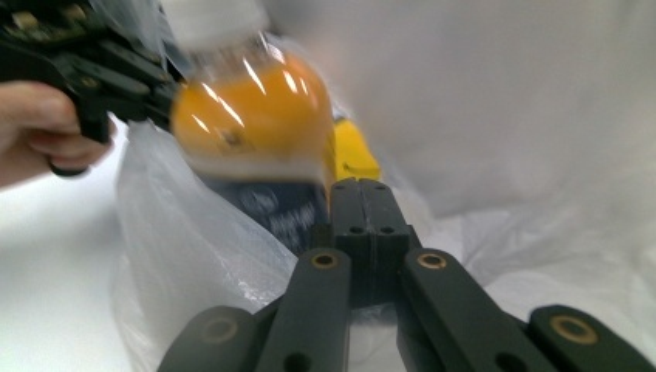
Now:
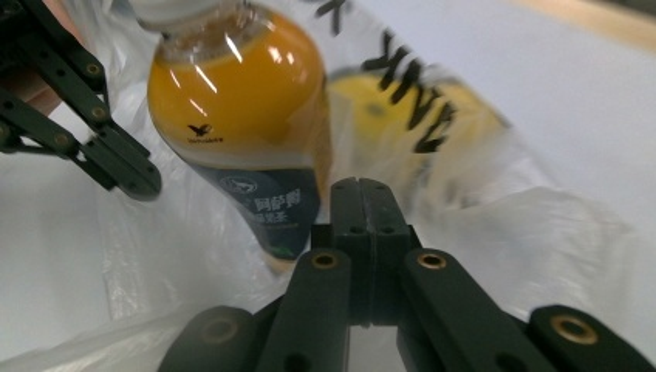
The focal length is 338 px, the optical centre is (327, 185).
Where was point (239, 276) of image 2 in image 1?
hidden
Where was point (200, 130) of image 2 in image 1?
[232, 136]
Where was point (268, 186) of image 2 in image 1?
[286, 198]
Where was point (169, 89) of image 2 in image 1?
[204, 102]
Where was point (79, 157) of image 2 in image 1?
moved
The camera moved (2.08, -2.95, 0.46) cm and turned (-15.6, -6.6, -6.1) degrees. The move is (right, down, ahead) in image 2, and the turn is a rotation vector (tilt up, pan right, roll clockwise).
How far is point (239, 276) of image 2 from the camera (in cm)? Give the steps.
In image 1: hidden, so can't triangulate
Depth by eye ≈ 20.8 cm
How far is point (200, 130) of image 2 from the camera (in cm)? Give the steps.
In image 1: (232, 136)
Lens distortion: small
Corrected for the turn = (232, 136) rotated by (15.6, 6.6, 6.1) degrees = (278, 30)
Disparity in y = 30 − 130 = -100 px
Pixels from centre = 30 − 185 = -155 px
Depth = (focal length × move down − pixels from centre × move ahead) ÷ disparity = (338 × (-2.95) − (-155) × 0.46) ÷ (-100) = (-997.1 − (-71.3)) ÷ (-100) = -925.8 ÷ (-100) = 9.3 cm
